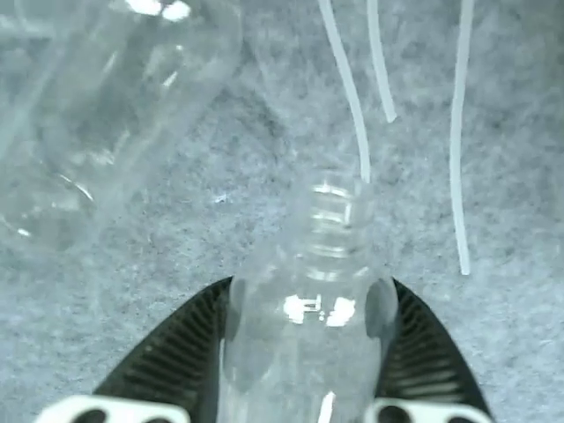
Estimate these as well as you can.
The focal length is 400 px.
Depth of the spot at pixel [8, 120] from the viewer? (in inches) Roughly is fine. 6in.
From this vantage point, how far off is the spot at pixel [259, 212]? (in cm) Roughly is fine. 16cm.
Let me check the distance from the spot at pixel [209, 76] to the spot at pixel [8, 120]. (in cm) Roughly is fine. 8cm.
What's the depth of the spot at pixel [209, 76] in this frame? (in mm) 136mm.
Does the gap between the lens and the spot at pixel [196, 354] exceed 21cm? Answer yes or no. No.
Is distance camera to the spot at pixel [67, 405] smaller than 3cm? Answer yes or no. No.
